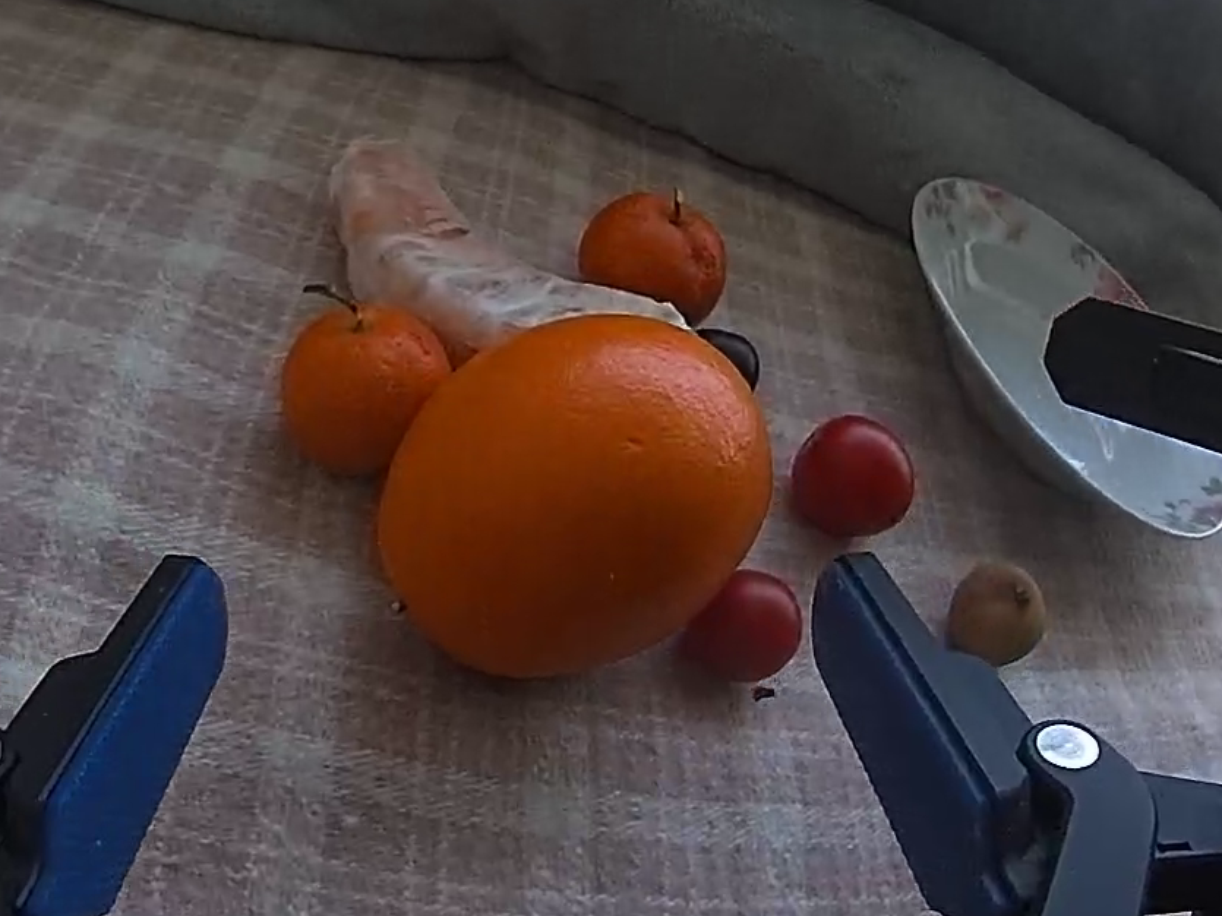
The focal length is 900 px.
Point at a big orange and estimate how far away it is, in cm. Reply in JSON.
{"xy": [577, 490], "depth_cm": 14.0}
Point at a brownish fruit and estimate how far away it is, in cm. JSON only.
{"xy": [998, 609], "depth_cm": 20.2}
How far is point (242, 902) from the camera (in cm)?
12.0
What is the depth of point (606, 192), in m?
0.297
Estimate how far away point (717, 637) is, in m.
0.179
